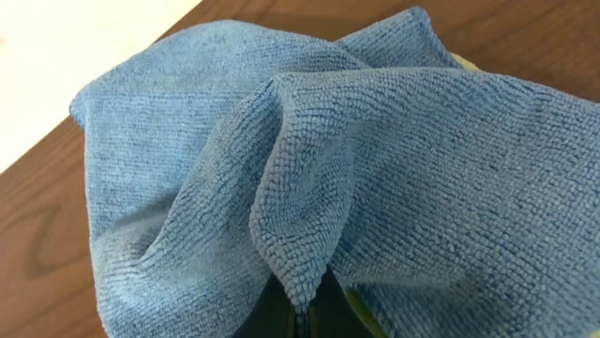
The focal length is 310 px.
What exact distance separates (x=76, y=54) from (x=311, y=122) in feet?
0.743

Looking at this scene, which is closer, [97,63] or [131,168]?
[131,168]

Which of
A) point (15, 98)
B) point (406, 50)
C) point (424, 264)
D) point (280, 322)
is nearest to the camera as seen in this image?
point (280, 322)

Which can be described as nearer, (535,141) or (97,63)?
(535,141)

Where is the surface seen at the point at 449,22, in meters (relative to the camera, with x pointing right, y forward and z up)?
(0.074, 0.147, 0.071)

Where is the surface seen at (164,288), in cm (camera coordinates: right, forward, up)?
(-4.8, 10.9, -4.4)

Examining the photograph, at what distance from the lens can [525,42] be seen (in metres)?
0.134

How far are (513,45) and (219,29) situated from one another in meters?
0.139

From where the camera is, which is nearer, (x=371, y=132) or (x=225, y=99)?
(x=371, y=132)

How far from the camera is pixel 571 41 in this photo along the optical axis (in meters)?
0.128

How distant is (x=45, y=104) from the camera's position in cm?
23.6

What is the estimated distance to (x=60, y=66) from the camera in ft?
0.743

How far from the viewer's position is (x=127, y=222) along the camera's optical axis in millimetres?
139

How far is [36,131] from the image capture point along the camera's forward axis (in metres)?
0.242

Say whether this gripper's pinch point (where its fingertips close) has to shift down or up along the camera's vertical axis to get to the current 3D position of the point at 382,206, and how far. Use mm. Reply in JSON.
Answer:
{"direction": "up", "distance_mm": 22}

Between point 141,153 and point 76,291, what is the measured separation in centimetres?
12.2

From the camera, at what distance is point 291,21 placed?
181 mm

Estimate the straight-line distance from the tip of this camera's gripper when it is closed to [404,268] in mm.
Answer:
35

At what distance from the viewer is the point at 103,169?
0.145 meters

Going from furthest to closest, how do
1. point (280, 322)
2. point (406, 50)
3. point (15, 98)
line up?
point (15, 98), point (406, 50), point (280, 322)

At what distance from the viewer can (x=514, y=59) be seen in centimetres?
13.4

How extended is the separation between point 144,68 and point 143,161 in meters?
0.050

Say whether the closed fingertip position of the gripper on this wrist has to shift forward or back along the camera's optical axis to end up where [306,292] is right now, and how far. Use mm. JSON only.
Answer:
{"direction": "back", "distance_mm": 24}

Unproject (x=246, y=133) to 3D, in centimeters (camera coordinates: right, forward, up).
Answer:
(-1.7, 10.2, 1.1)

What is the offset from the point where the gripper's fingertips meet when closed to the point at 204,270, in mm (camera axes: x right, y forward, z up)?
(-33, 13, -2)
